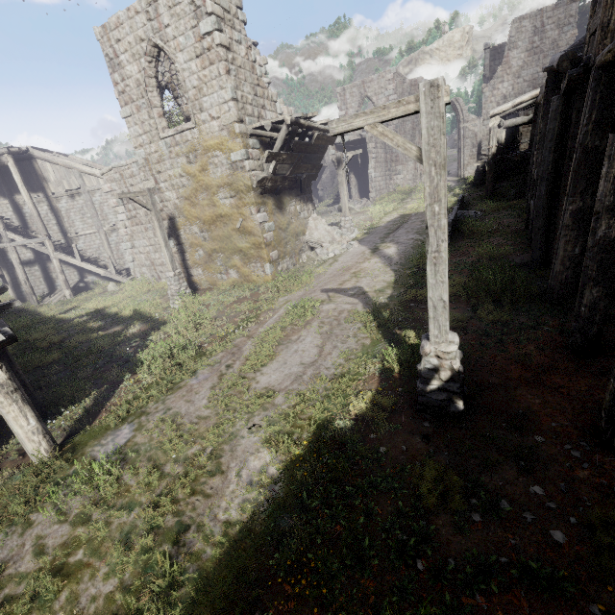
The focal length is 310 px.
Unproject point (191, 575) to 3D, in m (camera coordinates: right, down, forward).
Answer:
(-1.34, 3.10, 3.56)

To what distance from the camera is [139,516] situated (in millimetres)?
4348

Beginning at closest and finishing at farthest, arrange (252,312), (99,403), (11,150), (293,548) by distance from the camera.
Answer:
1. (293,548)
2. (99,403)
3. (252,312)
4. (11,150)

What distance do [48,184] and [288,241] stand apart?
19632 millimetres

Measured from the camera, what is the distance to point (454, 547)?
341 centimetres

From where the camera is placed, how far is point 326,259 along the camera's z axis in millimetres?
15570

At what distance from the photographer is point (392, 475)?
435 cm

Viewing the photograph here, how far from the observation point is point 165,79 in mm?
15312

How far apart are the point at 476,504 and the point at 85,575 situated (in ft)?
15.8

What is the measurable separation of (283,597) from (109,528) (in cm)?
266

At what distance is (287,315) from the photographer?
10.0 metres

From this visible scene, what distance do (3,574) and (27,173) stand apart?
1059 inches

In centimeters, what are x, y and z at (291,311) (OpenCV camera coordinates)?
(-50, 14, 976)

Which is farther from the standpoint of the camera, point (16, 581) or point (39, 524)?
point (39, 524)

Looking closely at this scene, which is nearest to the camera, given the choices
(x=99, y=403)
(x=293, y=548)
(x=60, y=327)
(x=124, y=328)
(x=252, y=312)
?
(x=293, y=548)

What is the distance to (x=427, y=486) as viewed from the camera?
4023mm

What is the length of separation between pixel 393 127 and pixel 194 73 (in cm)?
2417

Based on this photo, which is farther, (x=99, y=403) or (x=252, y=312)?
(x=252, y=312)

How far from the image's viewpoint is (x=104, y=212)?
2300cm

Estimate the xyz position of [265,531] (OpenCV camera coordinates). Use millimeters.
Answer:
(-532, 2855, 3912)

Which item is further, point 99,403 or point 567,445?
point 99,403

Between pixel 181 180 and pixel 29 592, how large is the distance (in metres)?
13.9

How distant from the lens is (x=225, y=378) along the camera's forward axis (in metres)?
7.30
